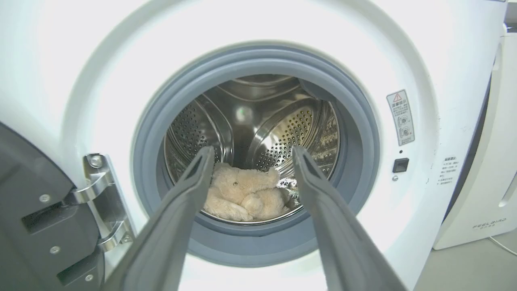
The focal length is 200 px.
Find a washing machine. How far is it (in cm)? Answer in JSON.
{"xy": [142, 80], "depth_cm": 21.8}
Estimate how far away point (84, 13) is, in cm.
17.4
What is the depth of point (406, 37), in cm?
21.4
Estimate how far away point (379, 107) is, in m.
0.260
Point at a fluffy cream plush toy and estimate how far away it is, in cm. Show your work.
Location: (244, 199)
Opposite edges: (244, 221), (249, 169)
Size in the image = √((249 - 244)² + (221 - 169)²) = 52 px
Physical size ≈ 11.4 cm
Distance = focal length · physical size / size in the image = 200 · 11.4 / 52 = 43.8 cm
